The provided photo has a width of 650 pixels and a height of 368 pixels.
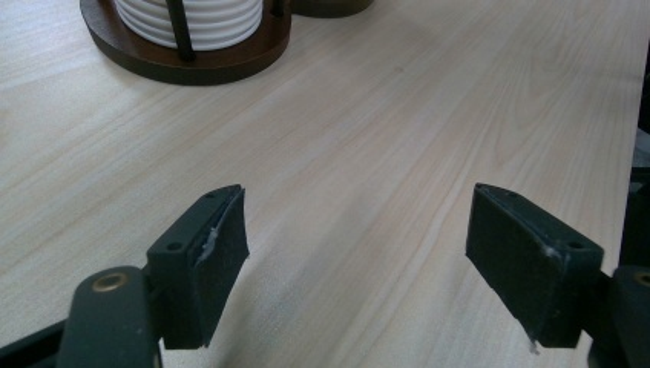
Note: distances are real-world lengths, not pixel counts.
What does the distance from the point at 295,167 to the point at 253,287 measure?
0.186 feet

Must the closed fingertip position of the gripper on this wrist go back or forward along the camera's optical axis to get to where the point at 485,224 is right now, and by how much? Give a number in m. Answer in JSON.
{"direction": "back", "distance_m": 0.026}

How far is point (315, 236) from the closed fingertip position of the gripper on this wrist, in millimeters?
30

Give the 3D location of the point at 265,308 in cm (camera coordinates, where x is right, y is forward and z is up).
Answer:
(-2.1, 11.7, -4.4)

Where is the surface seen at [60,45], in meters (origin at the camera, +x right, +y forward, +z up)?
(-0.130, 0.162, 0.068)

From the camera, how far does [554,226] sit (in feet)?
0.233

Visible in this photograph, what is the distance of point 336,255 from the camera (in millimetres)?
134

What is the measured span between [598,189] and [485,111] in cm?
7.8

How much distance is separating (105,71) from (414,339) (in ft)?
0.598

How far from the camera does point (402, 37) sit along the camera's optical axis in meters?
0.231

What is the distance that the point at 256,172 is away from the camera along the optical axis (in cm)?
14.7

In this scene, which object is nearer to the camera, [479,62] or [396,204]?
[396,204]

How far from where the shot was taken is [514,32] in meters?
0.272

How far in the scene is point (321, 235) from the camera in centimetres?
13.7

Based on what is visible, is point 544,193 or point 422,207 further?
point 544,193

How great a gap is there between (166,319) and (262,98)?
129 mm

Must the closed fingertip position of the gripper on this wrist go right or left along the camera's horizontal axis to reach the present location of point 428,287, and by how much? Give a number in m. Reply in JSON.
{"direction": "right", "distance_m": 0.032}

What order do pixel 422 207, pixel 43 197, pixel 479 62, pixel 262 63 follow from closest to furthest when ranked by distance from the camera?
pixel 43 197, pixel 422 207, pixel 262 63, pixel 479 62

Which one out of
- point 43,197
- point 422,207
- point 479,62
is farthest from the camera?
point 479,62

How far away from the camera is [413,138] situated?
0.589ft

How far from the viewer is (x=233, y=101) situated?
166 mm

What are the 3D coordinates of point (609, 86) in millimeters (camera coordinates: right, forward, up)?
(224, 260, 77)

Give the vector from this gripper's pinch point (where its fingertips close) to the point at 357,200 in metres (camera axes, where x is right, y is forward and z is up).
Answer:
(0.005, 0.037, 0.000)

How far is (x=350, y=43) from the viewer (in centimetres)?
21.3

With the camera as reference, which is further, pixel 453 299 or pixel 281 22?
pixel 281 22

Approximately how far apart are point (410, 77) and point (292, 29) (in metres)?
0.080
